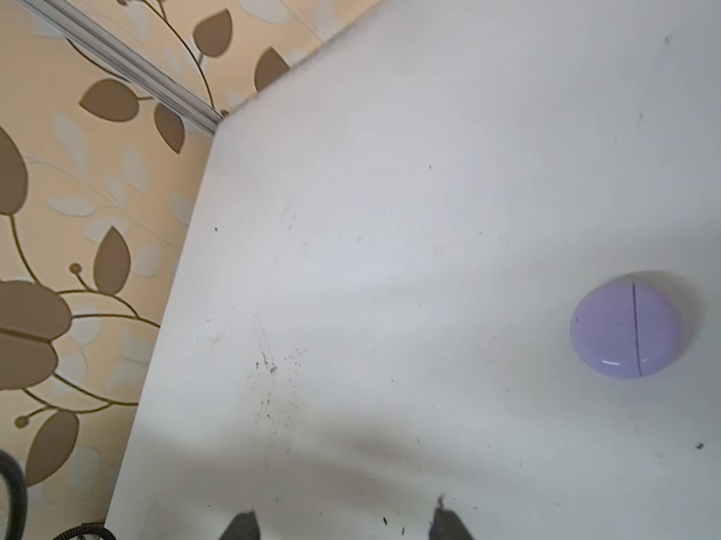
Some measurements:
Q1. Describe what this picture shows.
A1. A smooth, rounded lilac case with a dark seam sits on a scuffed white surface, beside a wall with leaf-patterned wallpaper.

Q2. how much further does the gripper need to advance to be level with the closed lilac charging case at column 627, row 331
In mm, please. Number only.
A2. 115

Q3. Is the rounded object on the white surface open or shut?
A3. Shut

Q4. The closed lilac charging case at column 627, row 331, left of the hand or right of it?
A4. right

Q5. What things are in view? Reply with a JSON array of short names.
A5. ["rounded lilac case", "white surface", "leaf-patterned wallpaper", "grey corner trim", "black cable", "gripper tips"]

